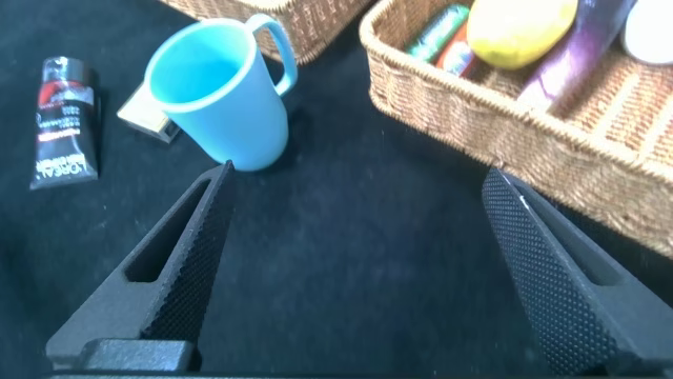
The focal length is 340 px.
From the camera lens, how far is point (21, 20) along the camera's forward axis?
1.607 ft

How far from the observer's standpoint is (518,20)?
0.225 meters

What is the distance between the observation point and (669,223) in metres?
0.180

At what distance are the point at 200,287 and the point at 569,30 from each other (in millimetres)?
282

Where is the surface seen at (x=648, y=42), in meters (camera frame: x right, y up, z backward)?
(0.223, 0.106, -0.240)

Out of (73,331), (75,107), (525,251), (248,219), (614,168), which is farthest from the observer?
(75,107)

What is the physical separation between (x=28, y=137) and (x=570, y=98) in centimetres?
52.8

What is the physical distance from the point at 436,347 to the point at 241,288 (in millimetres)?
138

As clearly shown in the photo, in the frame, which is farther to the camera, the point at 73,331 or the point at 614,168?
the point at 614,168

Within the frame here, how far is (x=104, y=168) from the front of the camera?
328mm

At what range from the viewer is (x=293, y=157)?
28.9cm

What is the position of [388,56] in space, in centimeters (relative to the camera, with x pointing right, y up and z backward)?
(3.7, 9.2, -23.0)

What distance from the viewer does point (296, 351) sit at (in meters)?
0.221

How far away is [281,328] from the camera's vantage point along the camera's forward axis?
229mm

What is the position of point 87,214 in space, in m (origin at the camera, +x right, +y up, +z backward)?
(-0.225, -0.019, -0.308)

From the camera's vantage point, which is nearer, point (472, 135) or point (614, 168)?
point (614, 168)

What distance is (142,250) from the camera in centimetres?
8.4

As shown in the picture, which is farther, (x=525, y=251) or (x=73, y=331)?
(x=525, y=251)

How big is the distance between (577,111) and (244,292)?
0.917ft

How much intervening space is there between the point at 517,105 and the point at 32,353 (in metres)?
0.382

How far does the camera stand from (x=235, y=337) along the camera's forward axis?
0.762ft

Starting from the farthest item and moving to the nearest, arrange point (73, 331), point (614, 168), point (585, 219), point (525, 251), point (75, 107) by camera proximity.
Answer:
point (75, 107)
point (585, 219)
point (614, 168)
point (525, 251)
point (73, 331)

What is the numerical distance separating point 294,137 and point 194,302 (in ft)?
0.734
